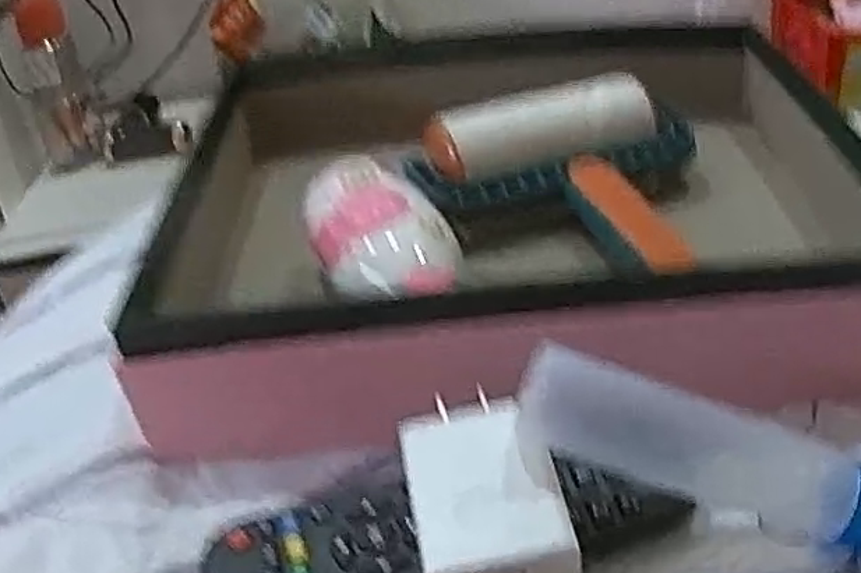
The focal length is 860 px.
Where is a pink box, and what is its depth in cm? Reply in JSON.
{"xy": [817, 287], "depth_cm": 24.7}
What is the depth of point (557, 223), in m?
0.364
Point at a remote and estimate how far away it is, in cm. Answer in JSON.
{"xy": [328, 565], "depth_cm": 23.9}
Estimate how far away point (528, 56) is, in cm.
42.2
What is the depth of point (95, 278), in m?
0.376
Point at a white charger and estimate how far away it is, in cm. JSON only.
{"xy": [490, 515], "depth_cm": 21.6}
